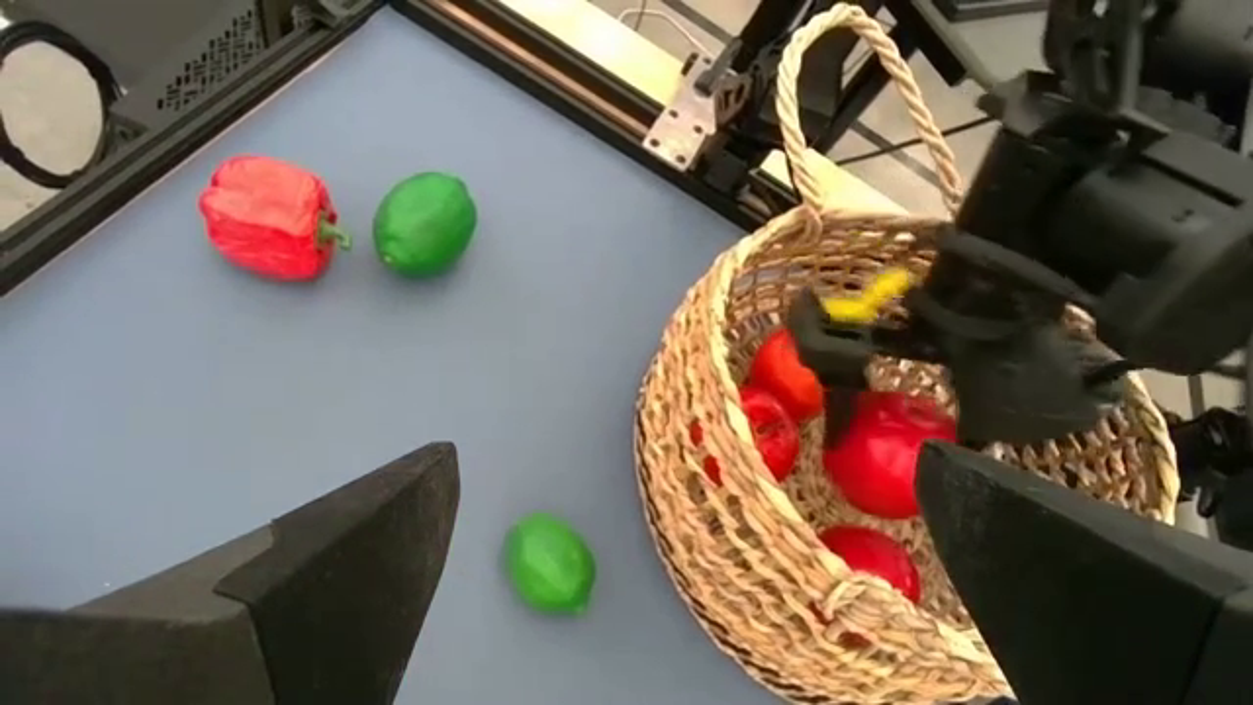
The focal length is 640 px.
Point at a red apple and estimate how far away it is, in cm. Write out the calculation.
Pixel: (897, 422)
Opposite edges: (857, 508), (912, 398)
Apparent size = sqrt((912 - 857)**2 + (508 - 398)**2) = 123 px
Actual size ~ 7.9 cm
Depth = focal length * actual size / apparent size = 640 * 7.9 / 123 = 41.1 cm
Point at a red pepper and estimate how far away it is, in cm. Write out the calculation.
Pixel: (267, 208)
Opposite edges: (250, 269), (300, 169)
Apparent size = sqrt((300 - 250)**2 + (269 - 169)**2) = 112 px
Actual size ~ 7.6 cm
Depth = focal length * actual size / apparent size = 640 * 7.6 / 112 = 43.4 cm
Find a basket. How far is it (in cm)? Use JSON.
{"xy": [819, 629], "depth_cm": 31.5}
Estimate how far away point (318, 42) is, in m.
0.542
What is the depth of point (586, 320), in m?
0.532
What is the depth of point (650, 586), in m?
0.453
